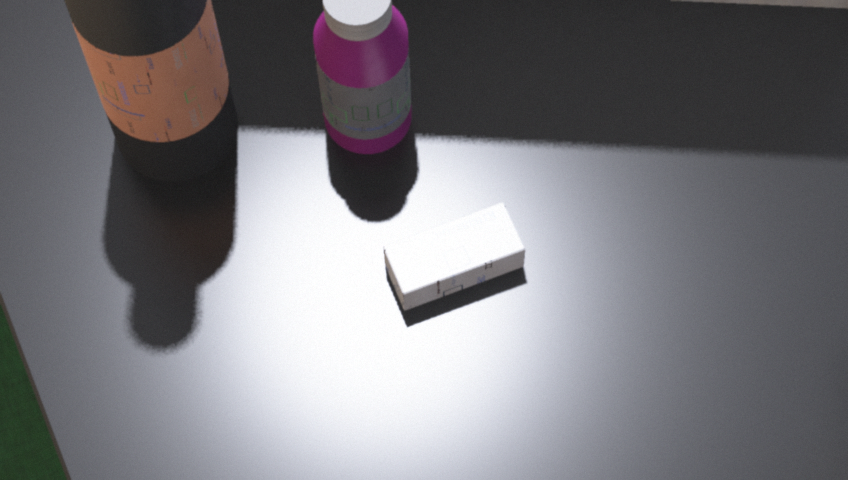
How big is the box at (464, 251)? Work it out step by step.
True size ~ 6.2 cm
Opposite edges: (391, 279), (517, 232)
Size in the image = sqrt((517 - 391)**2 + (279 - 232)**2) = 134 px
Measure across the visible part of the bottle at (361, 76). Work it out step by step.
True size ~ 4.2 cm
Opposite edges: (318, 78), (409, 74)
Size in the image = sqrt((409 - 318)**2 + (78 - 74)**2) = 91 px
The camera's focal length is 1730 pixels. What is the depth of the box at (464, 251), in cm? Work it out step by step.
Depth = focal length * true size / size in the image = 1730 * 6.2 / 134 = 80.0 cm
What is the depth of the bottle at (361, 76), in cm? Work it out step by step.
Depth = focal length * true size / size in the image = 1730 * 4.2 / 91 = 79.8 cm
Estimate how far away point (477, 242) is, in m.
0.797
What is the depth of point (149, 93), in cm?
76.0
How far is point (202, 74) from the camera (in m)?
0.769
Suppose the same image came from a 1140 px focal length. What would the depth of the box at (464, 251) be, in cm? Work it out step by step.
Depth = focal length * true size / size in the image = 1140 * 6.2 / 134 = 52.7 cm
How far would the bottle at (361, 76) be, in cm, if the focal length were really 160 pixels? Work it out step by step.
Depth = focal length * true size / size in the image = 160 * 4.2 / 91 = 7.4 cm
